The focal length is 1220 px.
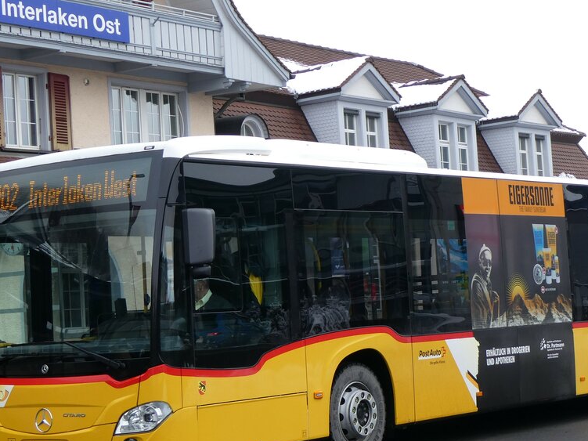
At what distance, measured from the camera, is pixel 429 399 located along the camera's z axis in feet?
41.0

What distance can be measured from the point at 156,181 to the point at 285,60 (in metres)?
25.7

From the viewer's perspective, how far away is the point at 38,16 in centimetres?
2269

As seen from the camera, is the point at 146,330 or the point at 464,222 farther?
the point at 464,222

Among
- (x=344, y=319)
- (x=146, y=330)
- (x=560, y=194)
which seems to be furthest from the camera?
(x=560, y=194)

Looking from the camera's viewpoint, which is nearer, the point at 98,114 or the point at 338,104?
the point at 98,114

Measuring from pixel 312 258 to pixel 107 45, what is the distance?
13.7m

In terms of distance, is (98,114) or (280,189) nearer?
(280,189)

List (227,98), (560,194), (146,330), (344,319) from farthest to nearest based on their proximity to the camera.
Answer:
(227,98) → (560,194) → (344,319) → (146,330)

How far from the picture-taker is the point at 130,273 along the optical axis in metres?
9.89

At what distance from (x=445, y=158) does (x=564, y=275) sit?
21.5m

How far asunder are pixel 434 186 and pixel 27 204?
14.8ft

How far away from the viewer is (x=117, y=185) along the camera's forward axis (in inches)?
400

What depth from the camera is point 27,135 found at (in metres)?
23.8

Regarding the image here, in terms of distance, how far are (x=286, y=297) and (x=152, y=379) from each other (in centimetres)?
171

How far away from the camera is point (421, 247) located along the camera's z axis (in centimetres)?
1266

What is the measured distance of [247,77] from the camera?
26.8 m

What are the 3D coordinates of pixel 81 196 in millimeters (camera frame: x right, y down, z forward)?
(-1798, -206, 10320)

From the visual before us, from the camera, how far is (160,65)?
2518 centimetres

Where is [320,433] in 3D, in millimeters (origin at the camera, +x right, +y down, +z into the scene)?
(244, 1951, 11164)

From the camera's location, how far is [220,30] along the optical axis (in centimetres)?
2655

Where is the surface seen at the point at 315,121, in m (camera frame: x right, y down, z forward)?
(0.56, -2.62, 31.95)

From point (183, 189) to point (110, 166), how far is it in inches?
27.7
